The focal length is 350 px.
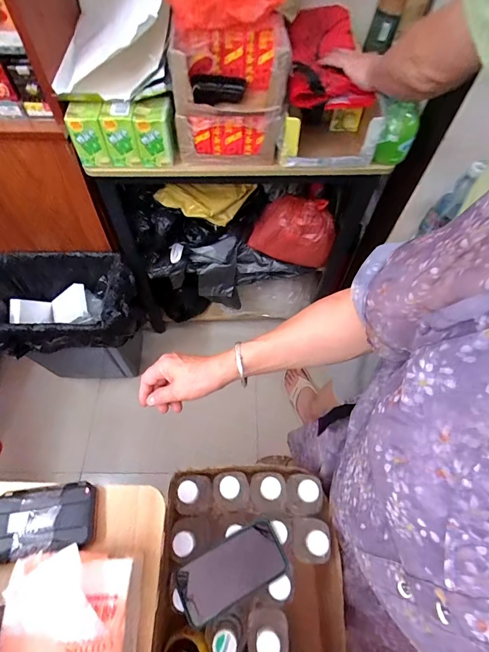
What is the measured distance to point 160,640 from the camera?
51.5cm

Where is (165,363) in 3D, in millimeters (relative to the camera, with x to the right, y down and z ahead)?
(-101, 48, 450)

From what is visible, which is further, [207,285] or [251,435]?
[251,435]

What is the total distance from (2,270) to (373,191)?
1.09 m

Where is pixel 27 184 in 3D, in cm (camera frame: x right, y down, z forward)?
(-50.8, -33.1, 82.0)

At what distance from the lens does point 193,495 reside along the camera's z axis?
21.80 inches

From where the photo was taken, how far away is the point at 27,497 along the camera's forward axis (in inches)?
16.86

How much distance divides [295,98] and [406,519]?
29.14 inches

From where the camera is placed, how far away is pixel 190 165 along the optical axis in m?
0.79

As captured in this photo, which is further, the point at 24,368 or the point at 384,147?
the point at 24,368

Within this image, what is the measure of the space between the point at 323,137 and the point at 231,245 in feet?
1.32

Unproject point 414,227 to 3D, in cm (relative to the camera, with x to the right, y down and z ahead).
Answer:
(47.8, -27.6, 100.7)

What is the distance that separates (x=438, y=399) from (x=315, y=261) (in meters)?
0.95

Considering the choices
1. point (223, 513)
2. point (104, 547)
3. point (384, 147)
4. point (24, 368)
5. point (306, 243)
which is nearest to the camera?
point (104, 547)

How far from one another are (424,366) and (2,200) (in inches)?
40.68

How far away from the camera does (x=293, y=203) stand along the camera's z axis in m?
1.04

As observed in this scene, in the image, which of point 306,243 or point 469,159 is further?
point 306,243

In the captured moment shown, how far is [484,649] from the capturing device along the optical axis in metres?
0.19

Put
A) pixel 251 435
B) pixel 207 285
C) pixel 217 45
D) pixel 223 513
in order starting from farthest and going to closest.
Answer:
pixel 251 435
pixel 207 285
pixel 217 45
pixel 223 513

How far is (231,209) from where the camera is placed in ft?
3.31

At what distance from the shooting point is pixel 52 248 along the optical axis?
1.04 meters

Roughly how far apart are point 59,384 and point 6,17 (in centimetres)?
112.4

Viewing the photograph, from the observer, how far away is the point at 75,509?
1.399 feet
